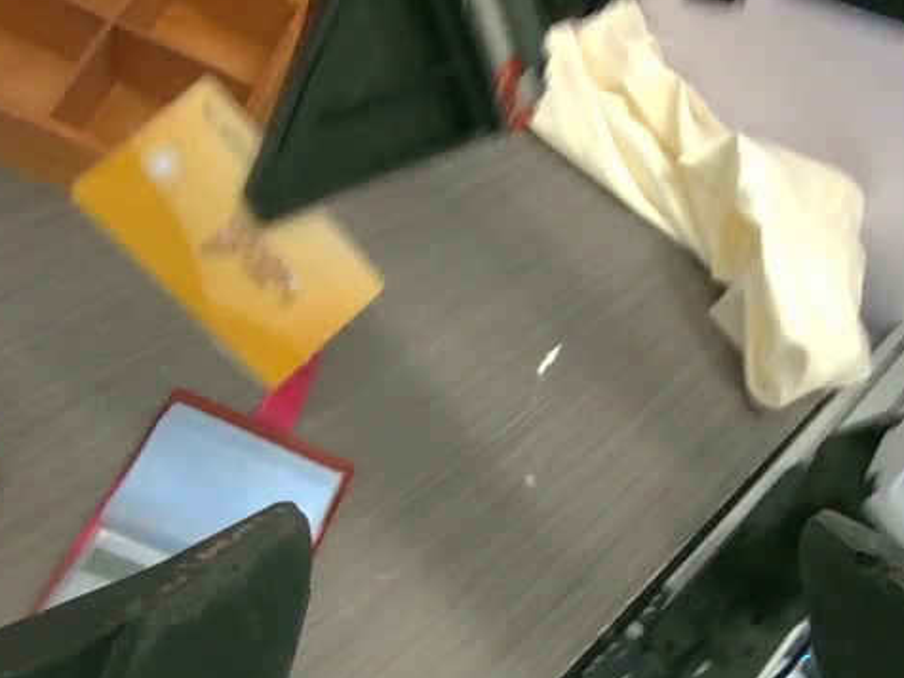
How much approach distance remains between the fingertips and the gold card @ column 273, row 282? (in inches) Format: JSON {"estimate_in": 5.1}
